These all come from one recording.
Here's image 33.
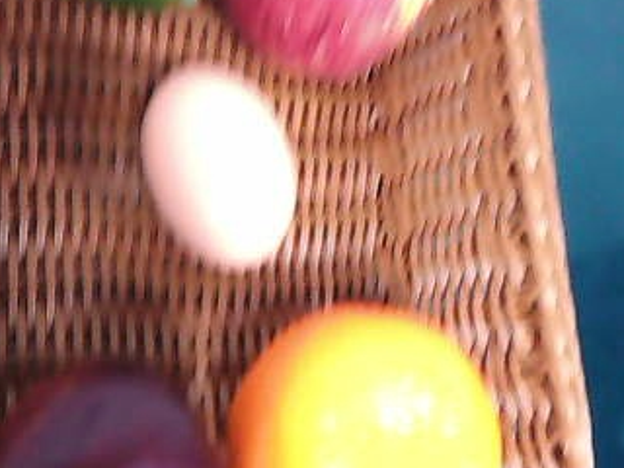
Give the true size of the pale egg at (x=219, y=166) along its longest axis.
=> 6.1 cm
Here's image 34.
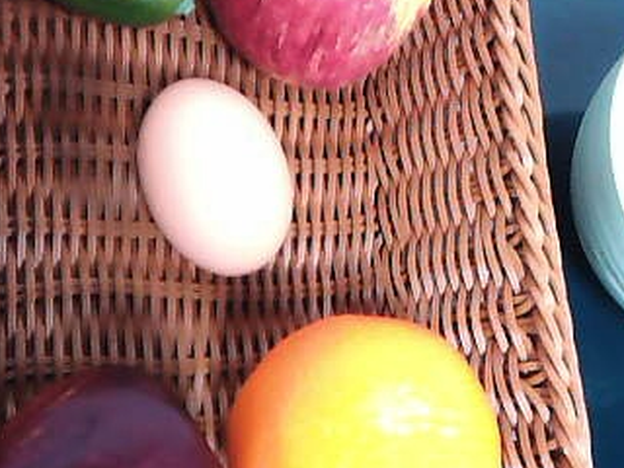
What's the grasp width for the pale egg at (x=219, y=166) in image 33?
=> 4.3 cm
